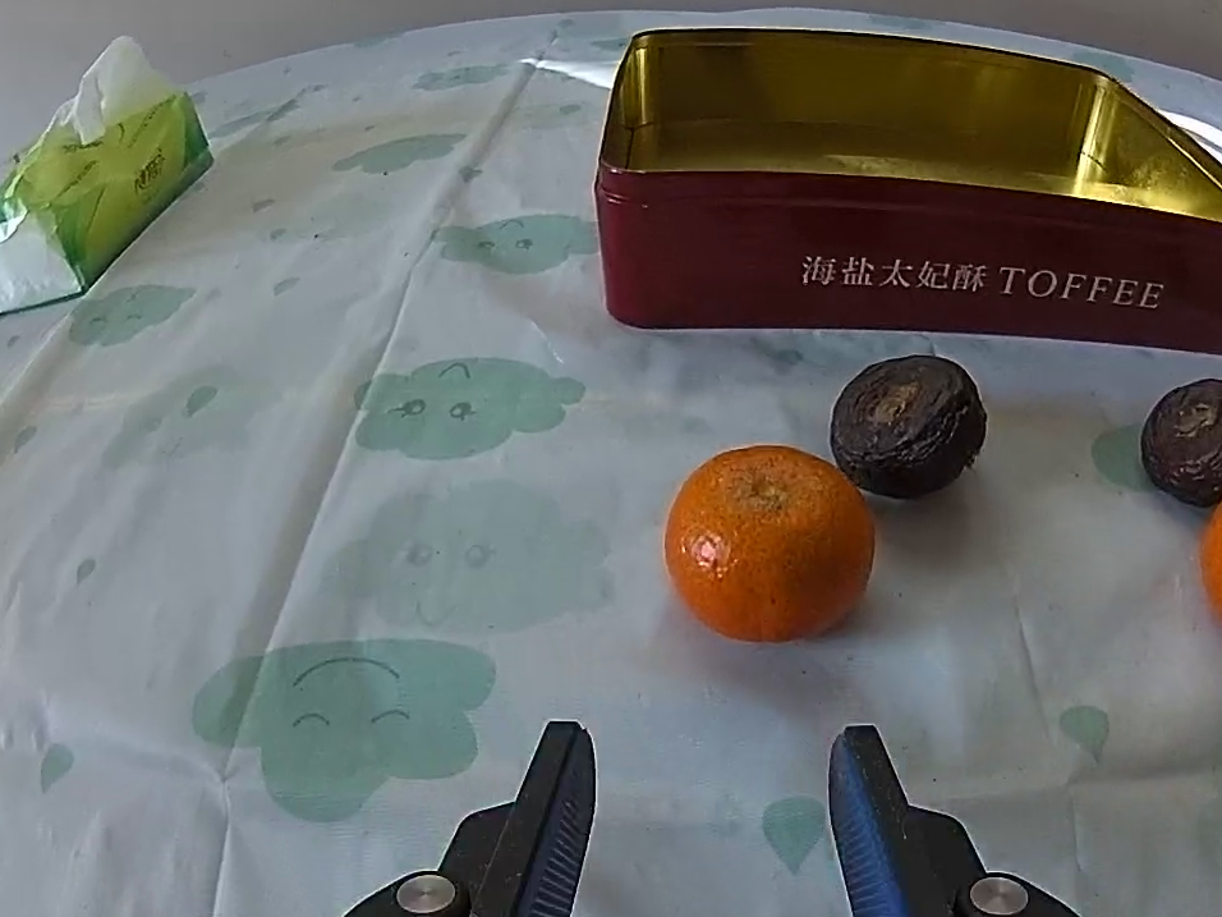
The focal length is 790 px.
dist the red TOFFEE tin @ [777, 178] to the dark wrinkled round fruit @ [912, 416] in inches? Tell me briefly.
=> ~3.1 in
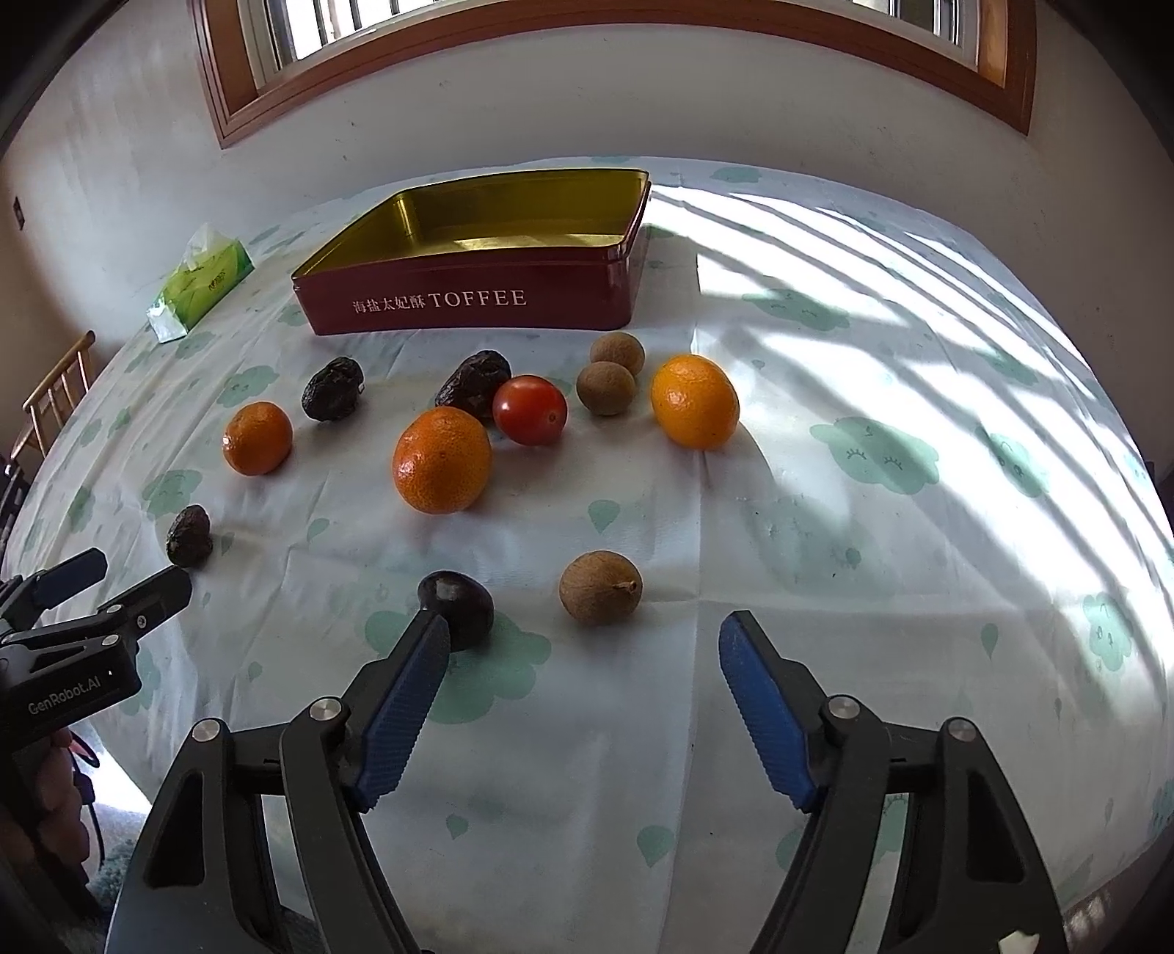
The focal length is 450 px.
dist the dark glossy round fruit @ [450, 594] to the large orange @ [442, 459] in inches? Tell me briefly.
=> ~1.9 in
